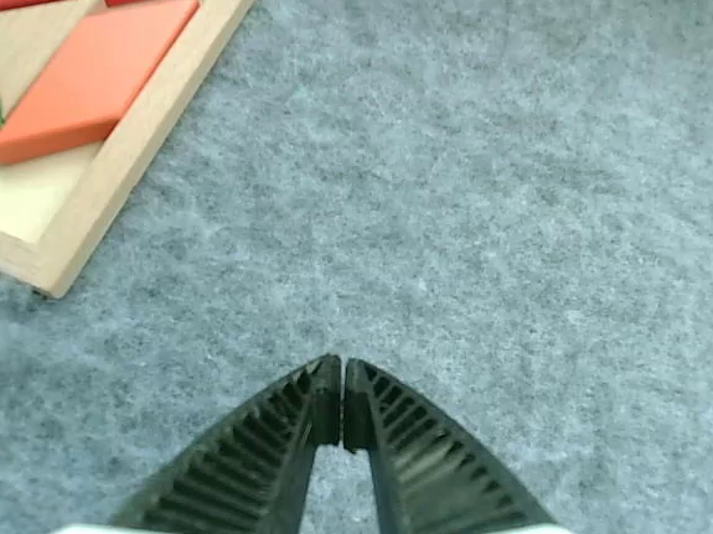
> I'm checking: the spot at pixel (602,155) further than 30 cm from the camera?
no
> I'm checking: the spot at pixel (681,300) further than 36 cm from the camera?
no
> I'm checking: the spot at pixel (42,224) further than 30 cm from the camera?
no
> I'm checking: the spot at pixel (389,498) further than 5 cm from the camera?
yes
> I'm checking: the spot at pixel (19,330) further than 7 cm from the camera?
yes
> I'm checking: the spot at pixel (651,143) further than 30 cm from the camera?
no
